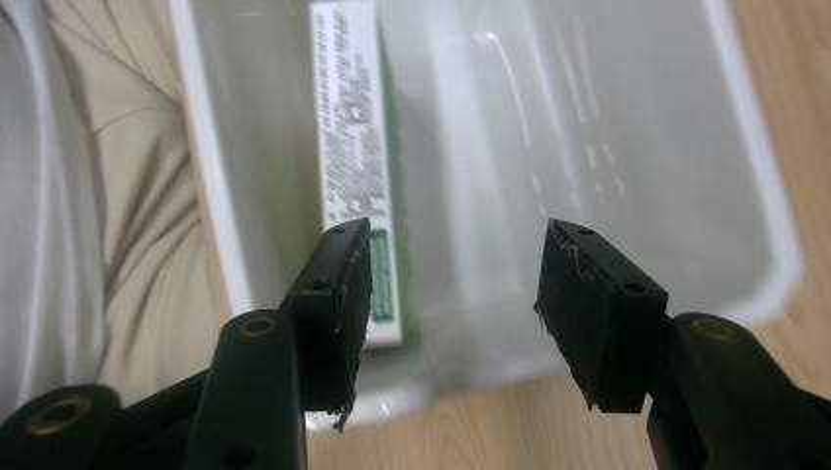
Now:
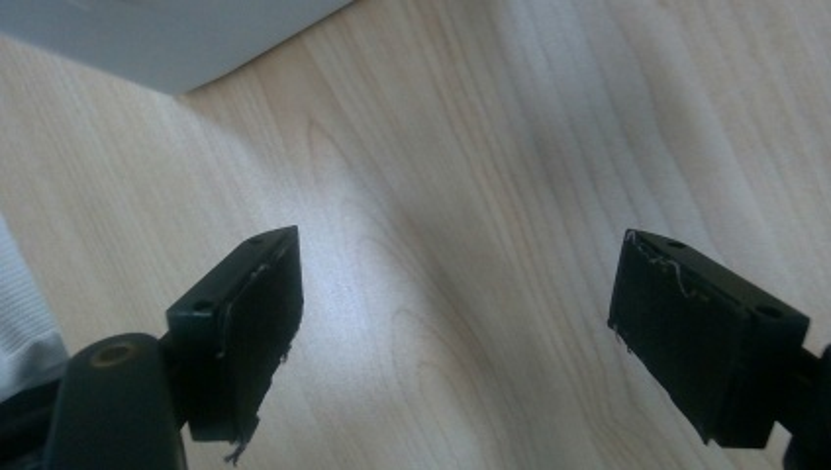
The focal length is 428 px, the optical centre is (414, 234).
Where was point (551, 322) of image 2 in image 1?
out of view
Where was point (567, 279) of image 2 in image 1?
out of view
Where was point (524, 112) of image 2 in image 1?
[558, 388]
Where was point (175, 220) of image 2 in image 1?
hidden
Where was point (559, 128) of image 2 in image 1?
[576, 403]
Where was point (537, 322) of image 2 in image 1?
out of view
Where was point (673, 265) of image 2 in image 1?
on the gripper
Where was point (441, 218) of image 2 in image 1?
[497, 438]
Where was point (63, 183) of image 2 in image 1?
hidden
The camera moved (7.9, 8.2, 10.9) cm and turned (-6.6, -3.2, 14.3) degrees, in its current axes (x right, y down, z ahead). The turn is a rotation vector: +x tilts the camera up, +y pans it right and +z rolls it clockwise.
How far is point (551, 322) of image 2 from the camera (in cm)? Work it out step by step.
In image 1: out of view, so can't triangulate
Depth by eye ≈ 15.5 cm
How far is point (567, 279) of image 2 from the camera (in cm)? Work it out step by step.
In image 1: out of view, so can't triangulate
Depth by eye ≈ 15.4 cm
